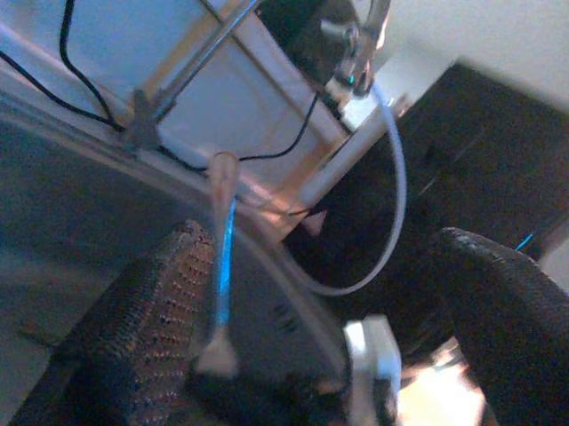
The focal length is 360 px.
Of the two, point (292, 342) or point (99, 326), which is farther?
point (292, 342)

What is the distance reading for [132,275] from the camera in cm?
7.1

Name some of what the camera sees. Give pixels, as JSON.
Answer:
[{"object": "utensil", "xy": [220, 267]}]

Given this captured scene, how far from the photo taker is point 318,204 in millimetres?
609

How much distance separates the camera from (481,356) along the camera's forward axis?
76mm

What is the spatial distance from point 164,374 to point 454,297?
0.226 feet

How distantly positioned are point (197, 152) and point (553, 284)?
1.821 feet

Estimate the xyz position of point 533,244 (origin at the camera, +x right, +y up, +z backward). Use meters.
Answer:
(0.326, -0.040, -0.476)

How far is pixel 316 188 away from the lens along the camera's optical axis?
1.907 feet

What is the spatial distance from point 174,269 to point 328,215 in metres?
0.535

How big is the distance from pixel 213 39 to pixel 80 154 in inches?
7.82

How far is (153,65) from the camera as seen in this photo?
439mm

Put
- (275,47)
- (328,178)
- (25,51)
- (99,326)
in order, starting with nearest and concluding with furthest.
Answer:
(99,326)
(25,51)
(275,47)
(328,178)

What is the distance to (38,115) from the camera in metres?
0.353

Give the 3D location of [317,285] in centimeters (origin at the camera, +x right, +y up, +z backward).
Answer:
(4.7, -11.6, -58.7)

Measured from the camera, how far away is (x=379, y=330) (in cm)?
22.0

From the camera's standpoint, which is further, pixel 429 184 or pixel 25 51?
pixel 429 184

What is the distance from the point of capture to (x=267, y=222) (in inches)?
26.12
